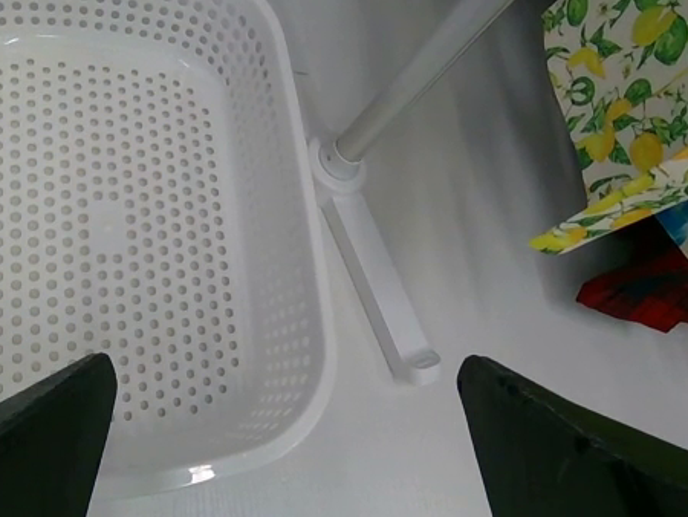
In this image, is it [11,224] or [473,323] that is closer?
[11,224]

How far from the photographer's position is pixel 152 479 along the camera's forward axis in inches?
10.93

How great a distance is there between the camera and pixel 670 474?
0.251 ft

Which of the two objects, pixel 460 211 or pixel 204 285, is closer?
pixel 204 285

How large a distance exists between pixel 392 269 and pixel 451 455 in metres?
0.149

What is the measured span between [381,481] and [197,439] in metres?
0.143

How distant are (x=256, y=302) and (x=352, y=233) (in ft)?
0.326

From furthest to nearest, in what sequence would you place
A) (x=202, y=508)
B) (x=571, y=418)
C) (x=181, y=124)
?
(x=181, y=124)
(x=202, y=508)
(x=571, y=418)

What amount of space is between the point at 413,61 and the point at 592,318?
317mm

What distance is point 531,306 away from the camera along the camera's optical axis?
54.5cm

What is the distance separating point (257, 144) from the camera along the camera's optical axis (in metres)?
0.431

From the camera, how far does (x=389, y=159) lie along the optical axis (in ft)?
1.764

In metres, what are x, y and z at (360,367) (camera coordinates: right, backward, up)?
(0.012, -0.448, -0.083)

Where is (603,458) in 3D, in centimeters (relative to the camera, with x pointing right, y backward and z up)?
(3.7, -8.5, -2.8)

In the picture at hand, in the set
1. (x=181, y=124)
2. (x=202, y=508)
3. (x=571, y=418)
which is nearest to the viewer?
(x=571, y=418)

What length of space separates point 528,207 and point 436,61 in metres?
0.252

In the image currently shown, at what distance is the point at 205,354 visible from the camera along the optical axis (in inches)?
15.57

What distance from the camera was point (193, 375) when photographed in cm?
38.7

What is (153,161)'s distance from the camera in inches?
17.16

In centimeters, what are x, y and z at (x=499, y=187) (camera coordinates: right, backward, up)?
(14.6, -58.4, 6.7)

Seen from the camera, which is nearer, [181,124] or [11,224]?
[11,224]

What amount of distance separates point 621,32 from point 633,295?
0.232 meters

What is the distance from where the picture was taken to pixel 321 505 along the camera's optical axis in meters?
0.397
